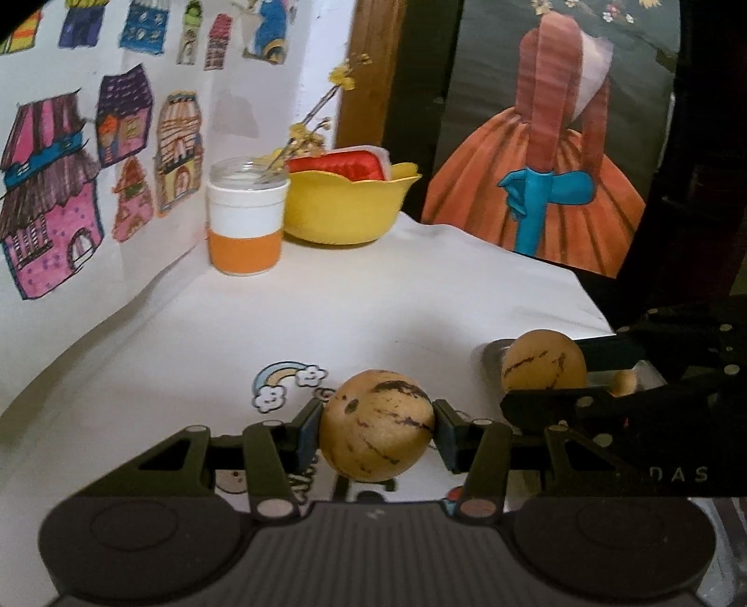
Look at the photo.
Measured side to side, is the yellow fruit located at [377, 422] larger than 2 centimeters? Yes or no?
yes
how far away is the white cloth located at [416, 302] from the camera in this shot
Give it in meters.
Depth: 0.346 meters.
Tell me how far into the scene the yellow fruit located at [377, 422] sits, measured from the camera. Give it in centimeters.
Estimated at 12.7 centimeters.
